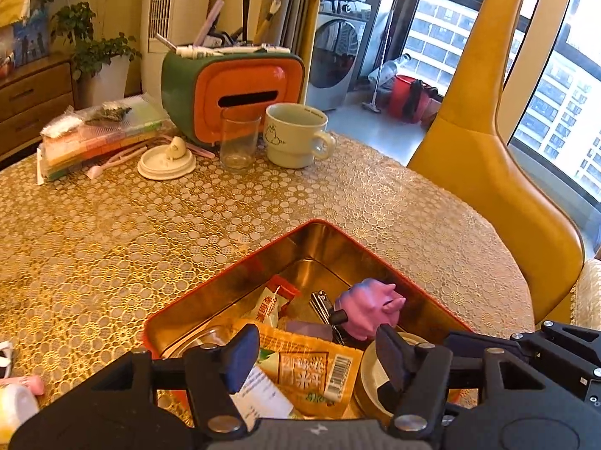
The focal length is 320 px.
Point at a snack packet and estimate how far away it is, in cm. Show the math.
Pixel: (279, 292)
Edges: (261, 294), (285, 311)
Size in the image = √((285 - 261)² + (311 - 294)²) = 29 px
Physical size ≈ 2.5 cm
Distance from the camera = focal length × physical size / size in the image = 320 × 2.5 / 29 = 27.6 cm
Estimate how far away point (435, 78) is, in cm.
232.0
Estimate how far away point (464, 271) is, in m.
0.374
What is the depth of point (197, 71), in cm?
32.7
